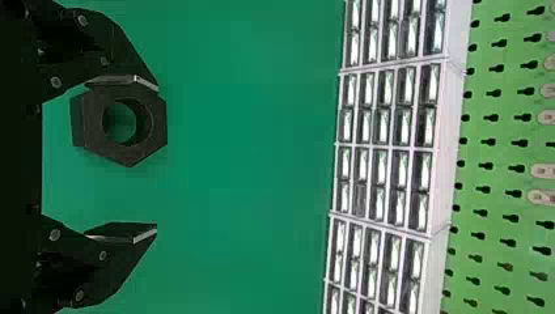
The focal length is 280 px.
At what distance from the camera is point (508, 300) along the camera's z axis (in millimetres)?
562

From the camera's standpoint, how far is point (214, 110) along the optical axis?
431 mm

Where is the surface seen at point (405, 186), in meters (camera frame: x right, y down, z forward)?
(0.247, 0.052, 0.550)

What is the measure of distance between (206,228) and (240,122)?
0.177 meters

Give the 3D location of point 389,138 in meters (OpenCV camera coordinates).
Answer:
(0.222, -0.044, 0.567)

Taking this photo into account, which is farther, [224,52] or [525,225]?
[525,225]

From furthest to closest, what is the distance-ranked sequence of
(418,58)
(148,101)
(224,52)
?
(418,58)
(224,52)
(148,101)

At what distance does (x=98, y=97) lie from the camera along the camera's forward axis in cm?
27.2

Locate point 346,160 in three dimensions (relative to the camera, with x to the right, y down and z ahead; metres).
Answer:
(0.152, 0.001, 0.637)

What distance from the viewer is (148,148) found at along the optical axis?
31.2cm

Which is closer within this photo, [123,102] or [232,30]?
[123,102]

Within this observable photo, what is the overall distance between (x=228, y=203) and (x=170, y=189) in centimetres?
10.3

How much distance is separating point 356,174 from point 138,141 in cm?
45.4

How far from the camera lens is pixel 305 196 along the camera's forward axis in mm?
603

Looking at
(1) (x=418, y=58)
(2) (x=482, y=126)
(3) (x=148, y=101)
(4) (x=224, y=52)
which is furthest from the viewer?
(2) (x=482, y=126)

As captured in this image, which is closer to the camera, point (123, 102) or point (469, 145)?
point (123, 102)

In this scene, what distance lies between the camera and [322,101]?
617mm

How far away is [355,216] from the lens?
2.038 feet

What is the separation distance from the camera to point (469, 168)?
1.981 feet

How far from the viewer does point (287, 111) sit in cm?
54.4

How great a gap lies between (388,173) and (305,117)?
7.96 inches

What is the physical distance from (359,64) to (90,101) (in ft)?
1.695

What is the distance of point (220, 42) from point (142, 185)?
0.238m
